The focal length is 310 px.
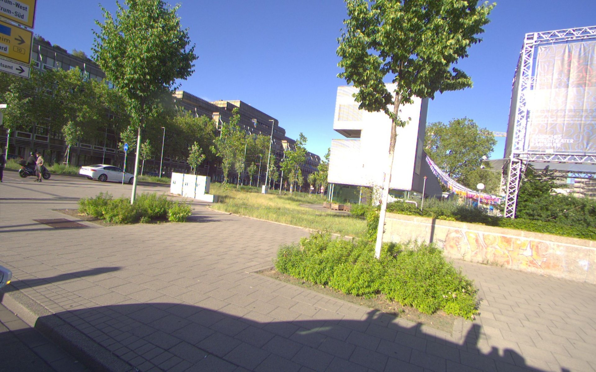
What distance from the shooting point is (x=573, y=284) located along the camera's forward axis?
6.53m

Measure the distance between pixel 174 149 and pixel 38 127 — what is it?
86.5 ft

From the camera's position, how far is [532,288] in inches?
232

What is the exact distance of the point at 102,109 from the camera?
5396 cm

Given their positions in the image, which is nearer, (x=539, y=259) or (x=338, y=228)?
(x=539, y=259)

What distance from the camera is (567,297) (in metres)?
5.44

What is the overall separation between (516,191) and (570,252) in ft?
29.4

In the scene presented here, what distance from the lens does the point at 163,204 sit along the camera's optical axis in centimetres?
886

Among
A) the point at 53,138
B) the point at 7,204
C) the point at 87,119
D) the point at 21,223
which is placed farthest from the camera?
the point at 53,138

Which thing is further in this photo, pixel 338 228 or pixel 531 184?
pixel 531 184

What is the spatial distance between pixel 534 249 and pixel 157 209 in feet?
31.5

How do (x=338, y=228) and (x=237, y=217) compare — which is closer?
(x=338, y=228)

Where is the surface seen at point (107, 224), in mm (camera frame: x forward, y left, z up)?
(7382, 4625, -695)

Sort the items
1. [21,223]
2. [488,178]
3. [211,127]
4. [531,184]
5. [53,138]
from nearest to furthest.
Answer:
[21,223]
[531,184]
[53,138]
[488,178]
[211,127]

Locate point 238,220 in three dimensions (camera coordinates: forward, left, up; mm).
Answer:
(10396, 2058, -852)

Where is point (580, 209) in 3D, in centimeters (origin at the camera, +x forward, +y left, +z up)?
(1227, -1126, -60)

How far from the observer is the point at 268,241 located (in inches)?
294

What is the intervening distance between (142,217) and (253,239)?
314 cm

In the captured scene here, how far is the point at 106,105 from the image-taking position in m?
52.4

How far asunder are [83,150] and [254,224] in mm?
67136

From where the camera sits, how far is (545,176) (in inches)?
563

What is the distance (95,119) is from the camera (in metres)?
51.8

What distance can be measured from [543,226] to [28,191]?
795 inches
